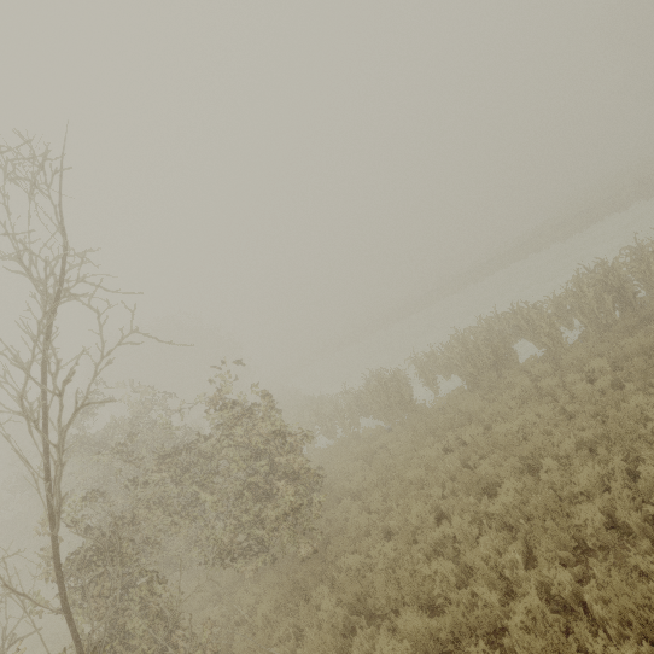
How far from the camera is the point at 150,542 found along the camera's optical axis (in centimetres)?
830

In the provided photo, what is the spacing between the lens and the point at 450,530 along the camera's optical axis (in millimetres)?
7482

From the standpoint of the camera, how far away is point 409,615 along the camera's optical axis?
253 inches

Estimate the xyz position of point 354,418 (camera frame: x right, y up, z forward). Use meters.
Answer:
(1.20, -4.17, 17.98)

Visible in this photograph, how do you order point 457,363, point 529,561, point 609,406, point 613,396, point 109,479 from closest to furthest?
point 529,561, point 609,406, point 613,396, point 109,479, point 457,363

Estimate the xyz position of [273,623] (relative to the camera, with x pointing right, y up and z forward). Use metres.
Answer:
(-1.18, -6.39, 8.47)

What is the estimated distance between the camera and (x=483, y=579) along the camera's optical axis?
643cm

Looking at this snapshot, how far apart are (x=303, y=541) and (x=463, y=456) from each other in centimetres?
439

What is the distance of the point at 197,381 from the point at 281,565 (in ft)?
110

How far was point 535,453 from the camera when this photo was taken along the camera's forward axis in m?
8.53

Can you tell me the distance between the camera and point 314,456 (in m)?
16.8

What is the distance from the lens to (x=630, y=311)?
11646mm

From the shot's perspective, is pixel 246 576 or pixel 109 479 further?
pixel 109 479

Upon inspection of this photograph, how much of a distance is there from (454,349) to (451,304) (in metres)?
24.8

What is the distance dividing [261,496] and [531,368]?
28.2 ft

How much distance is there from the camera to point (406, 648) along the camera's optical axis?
599 centimetres

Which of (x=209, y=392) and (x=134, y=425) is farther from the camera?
(x=209, y=392)

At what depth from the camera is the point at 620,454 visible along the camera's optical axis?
23.2 ft

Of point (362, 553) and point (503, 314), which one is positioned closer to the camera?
point (362, 553)

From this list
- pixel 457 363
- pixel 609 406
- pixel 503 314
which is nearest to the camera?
pixel 609 406
